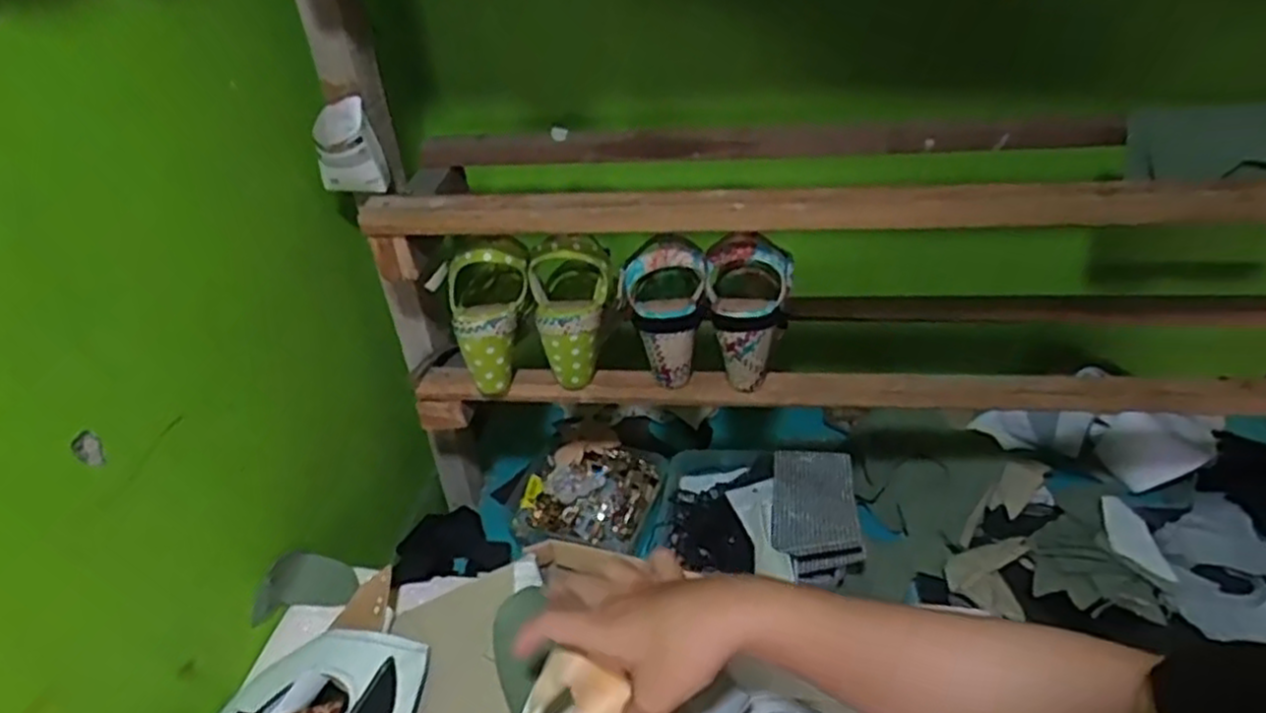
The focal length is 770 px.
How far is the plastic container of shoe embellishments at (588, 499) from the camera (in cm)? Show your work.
Opposite edges: (519, 498), (657, 497)
Actual size across the view ≈ 16.3 cm
Size in pixels = √((657 - 519)² + (498 - 497)²) = 138 px
Distance = focal length · actual size / size in pixels = 770 · 16.3 / 138 = 90.9 cm
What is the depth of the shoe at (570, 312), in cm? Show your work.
Opposite edges: (563, 234), (583, 388)
Actual size across the view ≈ 15.1 cm
Size in pixels = √((583 - 563)² + (388 - 234)²) = 155 px
Distance = focal length · actual size / size in pixels = 770 · 15.1 / 155 = 75.0 cm
